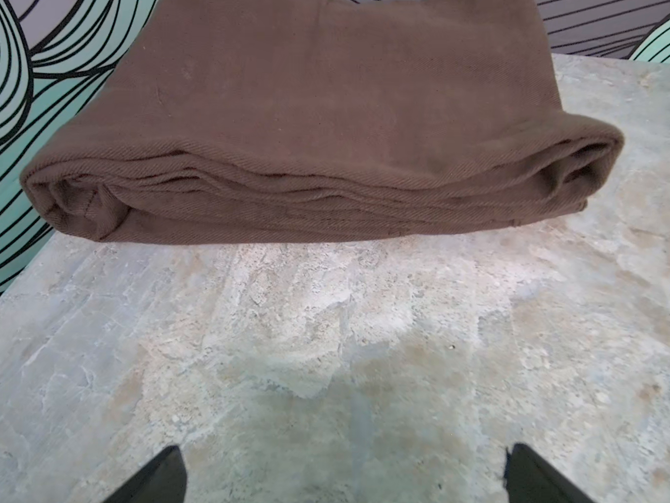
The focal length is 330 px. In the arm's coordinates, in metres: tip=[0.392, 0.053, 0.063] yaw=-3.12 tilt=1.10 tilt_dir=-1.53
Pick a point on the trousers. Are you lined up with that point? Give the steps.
Trousers: at (313, 115)
Spot straight below the gripper: (347, 481)
Error right in the image ≈ -0.019 m
Error up in the image ≈ 0.204 m
Image right, in the arm's axes = (cos(yaw), sin(yaw)) = (cos(-3.12), sin(-3.12)) = (-1.000, -0.022)
Image up, in the arm's axes = (-sin(yaw), cos(yaw)) = (0.022, -1.000)
Move = error right · image right + error up · image up = -0.019 · (-1.000, -0.022) + 0.204 · (0.022, -1.000) = (0.023, -0.204) m
Goal = tip + move = (0.392, 0.053) + (0.023, -0.204) = (0.415, -0.151) m
Length of the move = √(0.023² + (-0.204)²) = 0.205 m
Lined up (within 0.02 m)? 0.205 ≥ 0.02, so no
